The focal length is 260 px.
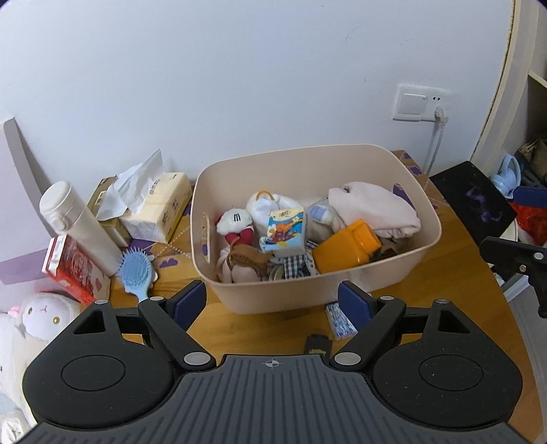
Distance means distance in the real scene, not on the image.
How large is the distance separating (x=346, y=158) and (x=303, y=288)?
245 millimetres

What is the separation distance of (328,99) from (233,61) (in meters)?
0.203

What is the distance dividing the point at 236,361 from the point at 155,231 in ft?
1.288

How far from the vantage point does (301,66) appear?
1.327 feet

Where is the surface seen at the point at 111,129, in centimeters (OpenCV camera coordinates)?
(-34.6, -20.9, 43.7)

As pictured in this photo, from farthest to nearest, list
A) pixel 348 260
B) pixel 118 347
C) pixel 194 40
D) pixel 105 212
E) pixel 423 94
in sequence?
pixel 423 94 > pixel 105 212 > pixel 194 40 > pixel 348 260 > pixel 118 347

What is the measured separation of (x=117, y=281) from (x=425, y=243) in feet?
1.634

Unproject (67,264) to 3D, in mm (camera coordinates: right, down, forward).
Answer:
(-289, 51, 270)

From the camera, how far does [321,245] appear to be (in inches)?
13.03

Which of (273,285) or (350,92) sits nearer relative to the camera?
(273,285)

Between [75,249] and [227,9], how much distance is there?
0.450 meters

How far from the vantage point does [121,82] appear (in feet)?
1.200

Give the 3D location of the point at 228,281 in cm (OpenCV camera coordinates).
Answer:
(-6.0, 7.0, 32.6)

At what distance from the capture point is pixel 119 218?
15.44 inches

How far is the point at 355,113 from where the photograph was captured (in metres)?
0.493

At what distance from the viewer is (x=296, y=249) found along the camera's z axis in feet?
1.046

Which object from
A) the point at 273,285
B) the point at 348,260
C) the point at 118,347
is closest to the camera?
the point at 118,347

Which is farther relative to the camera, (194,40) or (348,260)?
(194,40)

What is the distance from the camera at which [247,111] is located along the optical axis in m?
0.469

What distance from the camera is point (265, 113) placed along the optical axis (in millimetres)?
476

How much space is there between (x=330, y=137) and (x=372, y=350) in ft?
1.754

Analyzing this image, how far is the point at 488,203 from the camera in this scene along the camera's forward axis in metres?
0.559

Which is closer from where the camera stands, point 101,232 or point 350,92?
point 101,232
